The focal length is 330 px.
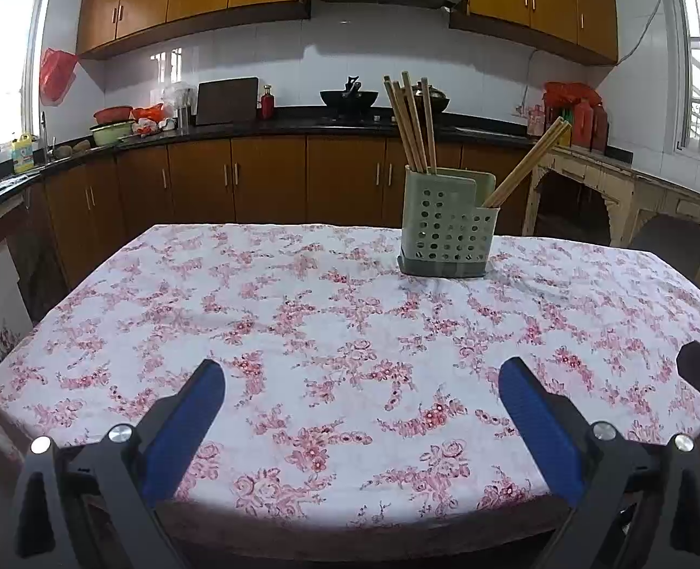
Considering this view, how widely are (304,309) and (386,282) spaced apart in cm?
12.5

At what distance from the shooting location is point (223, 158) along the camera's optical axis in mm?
1507

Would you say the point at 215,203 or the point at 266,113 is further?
the point at 266,113

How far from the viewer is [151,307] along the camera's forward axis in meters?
0.365

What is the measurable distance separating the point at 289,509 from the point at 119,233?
2006 millimetres

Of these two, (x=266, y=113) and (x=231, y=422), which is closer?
(x=231, y=422)

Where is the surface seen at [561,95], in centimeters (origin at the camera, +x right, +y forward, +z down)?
(137.8, 159.6, -123.0)

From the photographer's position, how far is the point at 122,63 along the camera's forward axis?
5.391 feet

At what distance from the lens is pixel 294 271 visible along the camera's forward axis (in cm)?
46.1

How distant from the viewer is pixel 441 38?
5.386ft

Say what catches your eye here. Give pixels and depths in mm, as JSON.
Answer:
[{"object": "pink floral cloth", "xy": [310, 340], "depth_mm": 334}, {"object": "table", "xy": [292, 315], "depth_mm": 372}, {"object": "pale green perforated utensil holder", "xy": [446, 229], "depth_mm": 428}]

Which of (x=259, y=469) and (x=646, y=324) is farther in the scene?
(x=646, y=324)

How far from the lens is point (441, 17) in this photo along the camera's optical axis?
1564mm

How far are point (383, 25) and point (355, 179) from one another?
3.684 feet

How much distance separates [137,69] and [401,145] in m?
2.041

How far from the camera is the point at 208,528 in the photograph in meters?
0.178

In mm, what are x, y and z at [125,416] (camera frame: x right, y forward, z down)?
(-192, 221, 114)

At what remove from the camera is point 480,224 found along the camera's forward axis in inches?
16.75
